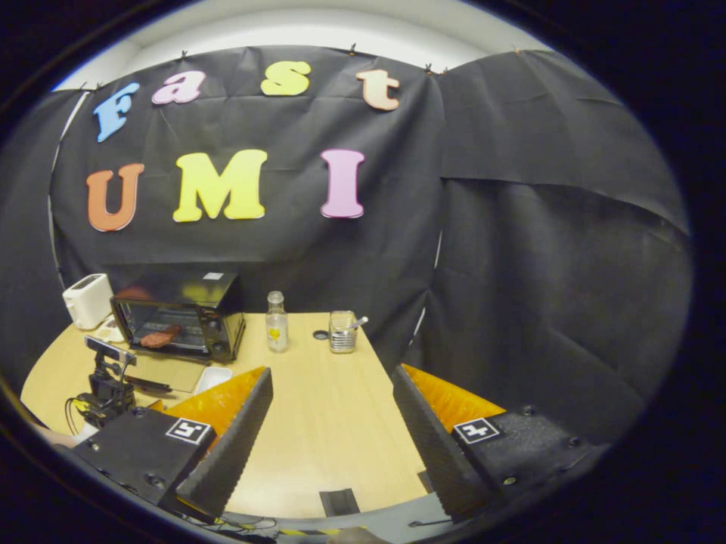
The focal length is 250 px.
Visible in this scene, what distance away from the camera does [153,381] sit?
0.346m

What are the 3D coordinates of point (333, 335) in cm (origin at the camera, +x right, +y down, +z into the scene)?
(-8.1, 20.3, 65.2)

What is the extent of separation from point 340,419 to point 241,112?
3.699ft

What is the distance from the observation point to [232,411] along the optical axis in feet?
0.265

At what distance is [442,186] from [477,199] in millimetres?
226

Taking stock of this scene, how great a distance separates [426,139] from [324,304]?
35.68 inches

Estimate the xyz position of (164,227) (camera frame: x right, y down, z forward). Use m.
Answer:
(-0.723, -0.197, 0.658)

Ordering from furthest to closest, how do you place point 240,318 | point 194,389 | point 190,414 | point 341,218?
point 341,218, point 240,318, point 194,389, point 190,414

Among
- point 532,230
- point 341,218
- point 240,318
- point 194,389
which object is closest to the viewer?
point 194,389

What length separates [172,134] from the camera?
54.8 centimetres

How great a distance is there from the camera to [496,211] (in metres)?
0.678

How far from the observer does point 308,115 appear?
0.708m

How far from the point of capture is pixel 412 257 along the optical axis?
1.001 m

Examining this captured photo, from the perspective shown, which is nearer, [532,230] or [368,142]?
[532,230]

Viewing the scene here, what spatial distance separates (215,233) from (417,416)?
0.899 meters

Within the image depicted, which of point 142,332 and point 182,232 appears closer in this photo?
point 142,332

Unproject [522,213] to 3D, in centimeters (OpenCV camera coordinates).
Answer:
(47.6, -19.4, 58.2)

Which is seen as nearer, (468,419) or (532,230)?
(468,419)

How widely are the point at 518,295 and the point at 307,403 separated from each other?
0.659 meters

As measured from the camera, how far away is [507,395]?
0.589 m

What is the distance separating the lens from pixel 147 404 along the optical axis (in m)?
0.299

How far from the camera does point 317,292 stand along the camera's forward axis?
0.942 m

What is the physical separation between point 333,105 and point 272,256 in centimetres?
71.6
